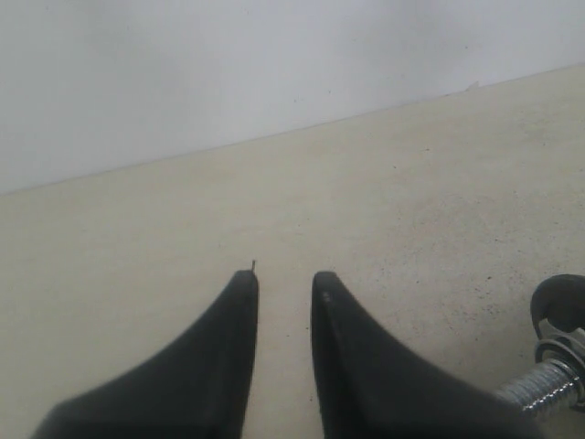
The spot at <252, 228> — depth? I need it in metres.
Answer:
0.417
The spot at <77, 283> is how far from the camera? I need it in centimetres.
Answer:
39.9
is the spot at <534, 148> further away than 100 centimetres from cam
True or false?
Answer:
False.
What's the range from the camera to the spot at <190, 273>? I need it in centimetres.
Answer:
38.0
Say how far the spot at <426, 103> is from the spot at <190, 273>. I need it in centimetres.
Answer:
37.3
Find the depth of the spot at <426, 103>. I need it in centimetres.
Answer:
57.7
